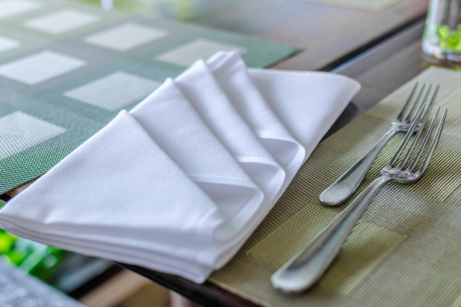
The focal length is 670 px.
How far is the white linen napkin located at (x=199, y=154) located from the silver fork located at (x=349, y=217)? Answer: Around 122 millimeters, point to point.
